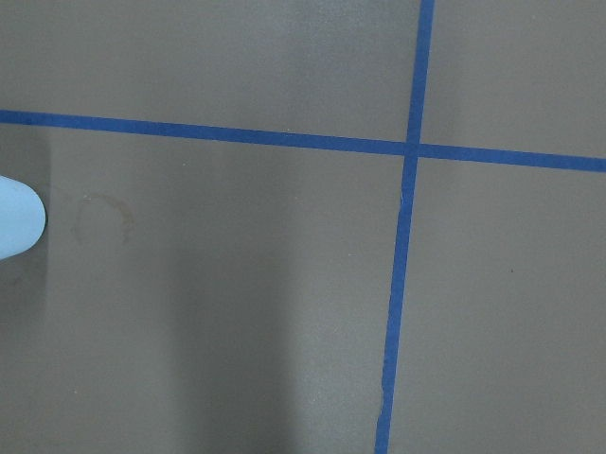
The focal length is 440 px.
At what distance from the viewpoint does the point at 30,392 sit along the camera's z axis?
348mm

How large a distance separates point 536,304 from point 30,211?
38.1 centimetres

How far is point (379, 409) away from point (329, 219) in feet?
0.498

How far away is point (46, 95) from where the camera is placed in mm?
337

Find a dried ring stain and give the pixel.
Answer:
(102, 217)

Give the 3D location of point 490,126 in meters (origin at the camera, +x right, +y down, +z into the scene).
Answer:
(0.139, -0.074, 0.324)

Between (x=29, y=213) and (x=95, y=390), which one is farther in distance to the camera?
(x=95, y=390)

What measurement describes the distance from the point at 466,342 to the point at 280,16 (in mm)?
284

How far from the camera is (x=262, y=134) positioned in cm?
33.1

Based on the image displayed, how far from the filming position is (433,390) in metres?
0.335

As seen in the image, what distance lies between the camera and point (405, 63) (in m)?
0.324

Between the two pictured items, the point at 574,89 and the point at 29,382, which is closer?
the point at 574,89

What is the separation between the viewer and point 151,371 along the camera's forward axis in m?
0.343

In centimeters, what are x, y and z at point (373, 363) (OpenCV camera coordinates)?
(5.4, 10.7, 33.6)

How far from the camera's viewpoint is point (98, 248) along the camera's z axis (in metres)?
0.341

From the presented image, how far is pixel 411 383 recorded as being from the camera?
0.336 metres

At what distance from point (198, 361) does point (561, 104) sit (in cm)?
33.7
